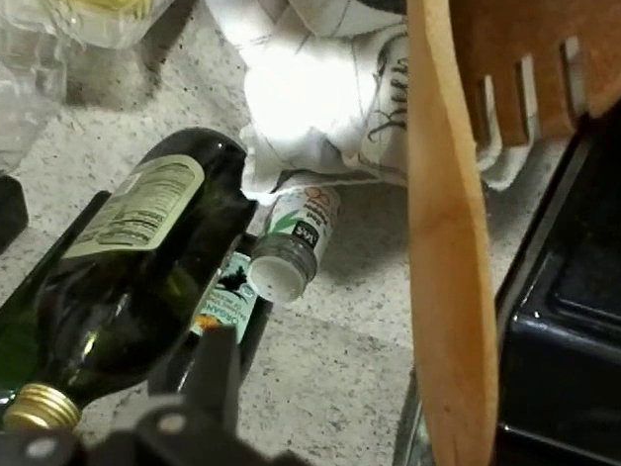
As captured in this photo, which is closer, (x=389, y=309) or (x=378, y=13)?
(x=378, y=13)

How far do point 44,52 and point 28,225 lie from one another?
0.410 m

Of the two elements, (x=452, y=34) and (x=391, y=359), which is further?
(x=391, y=359)

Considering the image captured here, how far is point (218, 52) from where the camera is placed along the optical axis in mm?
496

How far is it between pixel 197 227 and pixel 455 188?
0.338 metres

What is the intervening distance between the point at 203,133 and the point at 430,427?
0.390 m

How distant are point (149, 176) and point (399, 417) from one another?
10.57 inches

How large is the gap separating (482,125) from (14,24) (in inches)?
7.37

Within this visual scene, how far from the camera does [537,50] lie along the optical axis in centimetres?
17.2

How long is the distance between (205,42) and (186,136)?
0.072 meters

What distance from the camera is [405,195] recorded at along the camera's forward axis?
0.524 m

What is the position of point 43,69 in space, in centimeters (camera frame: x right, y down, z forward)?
(-10.3, -6.3, 28.2)

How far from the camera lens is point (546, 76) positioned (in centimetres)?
16.9

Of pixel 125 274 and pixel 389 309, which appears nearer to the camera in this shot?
pixel 125 274

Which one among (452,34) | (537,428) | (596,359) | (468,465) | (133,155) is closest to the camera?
(468,465)

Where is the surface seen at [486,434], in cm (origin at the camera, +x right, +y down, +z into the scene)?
(3.7, 4.3, 15.2)

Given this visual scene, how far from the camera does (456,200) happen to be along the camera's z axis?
0.164 meters

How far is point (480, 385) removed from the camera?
0.499ft

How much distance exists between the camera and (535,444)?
437mm

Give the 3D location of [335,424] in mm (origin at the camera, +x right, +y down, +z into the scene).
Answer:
(19, 149, 557)

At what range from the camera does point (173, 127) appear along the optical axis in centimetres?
54.7

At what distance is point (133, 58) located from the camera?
51.5 cm

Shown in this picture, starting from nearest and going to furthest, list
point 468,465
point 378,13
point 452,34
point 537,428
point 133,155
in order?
1. point 468,465
2. point 452,34
3. point 378,13
4. point 537,428
5. point 133,155
